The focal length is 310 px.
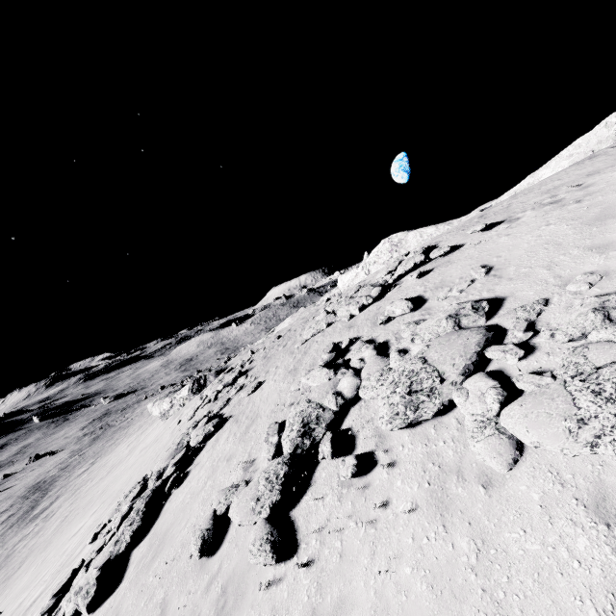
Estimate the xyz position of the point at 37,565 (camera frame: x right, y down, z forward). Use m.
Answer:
(-15.85, 15.06, 18.02)

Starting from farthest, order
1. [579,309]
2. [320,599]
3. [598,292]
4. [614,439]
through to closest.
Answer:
1. [598,292]
2. [579,309]
3. [320,599]
4. [614,439]

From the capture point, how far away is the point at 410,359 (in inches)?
288

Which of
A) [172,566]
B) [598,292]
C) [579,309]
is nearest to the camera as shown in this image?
[579,309]

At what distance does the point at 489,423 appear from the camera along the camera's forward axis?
511 centimetres

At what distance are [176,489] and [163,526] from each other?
165 centimetres

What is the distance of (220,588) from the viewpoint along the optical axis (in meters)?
6.28

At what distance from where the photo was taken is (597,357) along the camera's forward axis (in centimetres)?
471

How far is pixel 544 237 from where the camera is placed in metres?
8.21

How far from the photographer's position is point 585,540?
11.5 feet

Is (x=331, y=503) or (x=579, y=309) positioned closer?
(x=579, y=309)

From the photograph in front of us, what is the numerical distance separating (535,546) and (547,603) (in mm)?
539

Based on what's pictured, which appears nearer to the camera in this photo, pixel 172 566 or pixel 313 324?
pixel 172 566

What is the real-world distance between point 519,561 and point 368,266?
21.5 m

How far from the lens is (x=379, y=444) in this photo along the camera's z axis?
257 inches

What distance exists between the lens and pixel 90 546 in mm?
13430

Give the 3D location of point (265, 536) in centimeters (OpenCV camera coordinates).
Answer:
(-88, 468, 630)

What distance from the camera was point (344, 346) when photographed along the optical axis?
36.4 ft

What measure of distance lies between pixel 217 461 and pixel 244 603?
18.3 feet

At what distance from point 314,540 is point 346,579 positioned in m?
1.08

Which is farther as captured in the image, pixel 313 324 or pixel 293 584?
pixel 313 324

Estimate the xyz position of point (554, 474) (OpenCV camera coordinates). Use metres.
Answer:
(3.31, 2.24, 4.13)

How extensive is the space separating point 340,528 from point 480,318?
530cm
